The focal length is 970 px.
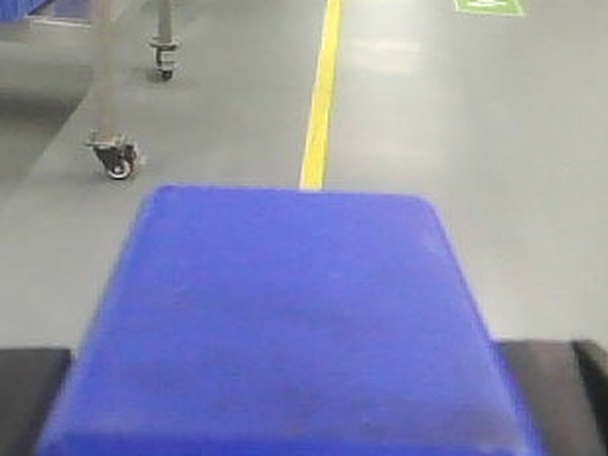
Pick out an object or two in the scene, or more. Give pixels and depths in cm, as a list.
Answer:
- blue block [293, 293]: 10.6 cm

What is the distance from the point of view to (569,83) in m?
2.84

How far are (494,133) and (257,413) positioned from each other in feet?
8.22

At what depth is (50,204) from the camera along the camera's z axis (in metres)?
2.09

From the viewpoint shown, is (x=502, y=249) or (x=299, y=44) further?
(x=299, y=44)

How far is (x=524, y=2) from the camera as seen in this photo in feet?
11.33

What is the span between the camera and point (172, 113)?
8.248ft

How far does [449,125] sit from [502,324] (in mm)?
857

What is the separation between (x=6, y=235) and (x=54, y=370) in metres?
1.96

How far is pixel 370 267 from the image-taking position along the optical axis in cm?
10.9

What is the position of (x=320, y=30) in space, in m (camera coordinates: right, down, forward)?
(0.053, -0.634, 3.104)

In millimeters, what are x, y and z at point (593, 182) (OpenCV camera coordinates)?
(677, -109, 2326)

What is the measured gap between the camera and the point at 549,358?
0.355ft

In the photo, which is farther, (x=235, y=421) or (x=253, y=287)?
(x=253, y=287)

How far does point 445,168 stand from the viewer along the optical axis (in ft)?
7.67

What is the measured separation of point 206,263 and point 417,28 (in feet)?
10.36

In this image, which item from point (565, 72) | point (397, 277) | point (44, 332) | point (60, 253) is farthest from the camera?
point (565, 72)

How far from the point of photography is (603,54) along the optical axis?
3.06m
